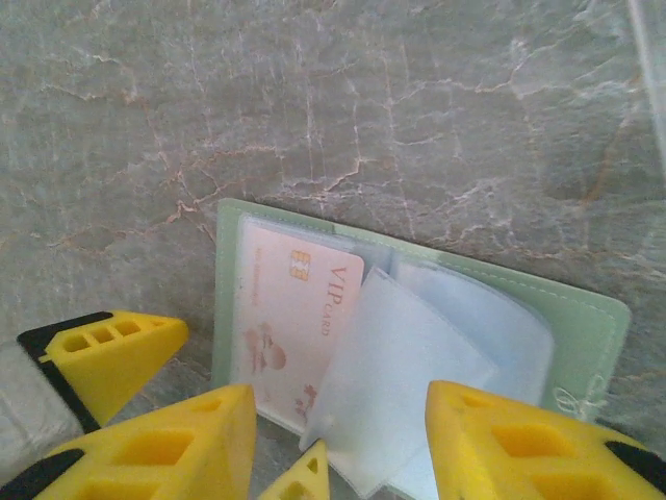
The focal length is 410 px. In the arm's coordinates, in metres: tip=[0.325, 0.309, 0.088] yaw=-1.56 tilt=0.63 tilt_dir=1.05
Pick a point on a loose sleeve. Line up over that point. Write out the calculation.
Loose sleeve: at (406, 385)
Going straight down, the gripper lands at: (429, 324)
Offset right in the image ~ -0.007 m
Offset up in the image ~ -0.025 m
Image right, in the arm's axes = (cos(yaw), sin(yaw)) = (cos(-1.56), sin(-1.56)) = (0.011, -1.000)
Image up, in the arm's axes = (-sin(yaw), cos(yaw)) = (1.000, 0.011)
Move = offset right * image right + offset up * image up = -0.007 * (0.011, -1.000) + (-0.025) * (1.000, 0.011) = (-0.025, 0.007) m
Target = tip + move = (0.325, 0.309) + (-0.025, 0.007) = (0.300, 0.316) m
Distance to move = sqrt((-0.025)**2 + 0.007**2) = 0.026 m
Lined up already (within 0.02 m)? 0.026 >= 0.02, so no
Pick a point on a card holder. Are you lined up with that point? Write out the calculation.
Card holder: at (583, 323)
Going straight down, the gripper lands at: (429, 324)
Offset right in the image ~ 0.047 m
Offset up in the image ~ 0.006 m
Image right, in the arm's axes = (cos(yaw), sin(yaw)) = (cos(-1.56), sin(-1.56)) = (0.011, -1.000)
Image up, in the arm's axes = (-sin(yaw), cos(yaw)) = (1.000, 0.011)
Move = offset right * image right + offset up * image up = 0.047 * (0.011, -1.000) + 0.006 * (1.000, 0.011) = (0.007, -0.047) m
Target = tip + move = (0.325, 0.309) + (0.007, -0.047) = (0.332, 0.262) m
Distance to move = sqrt(0.007**2 + (-0.047)**2) = 0.048 m
Lined up (within 0.02 m)? 0.048 >= 0.02, so no
